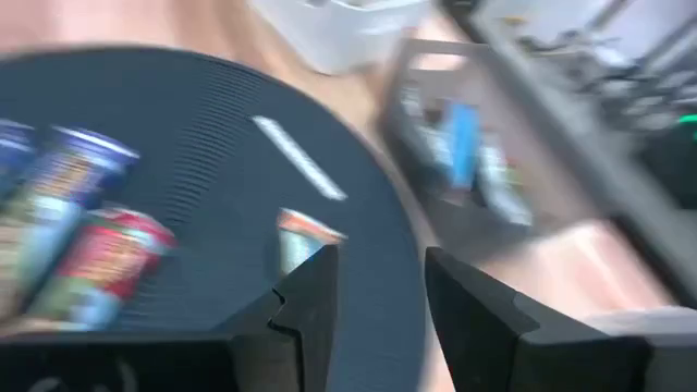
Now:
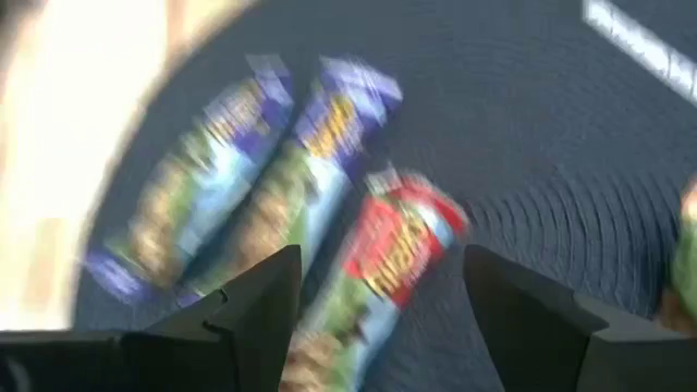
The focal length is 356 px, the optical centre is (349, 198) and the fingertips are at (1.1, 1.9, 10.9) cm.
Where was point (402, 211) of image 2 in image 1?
[122, 233]
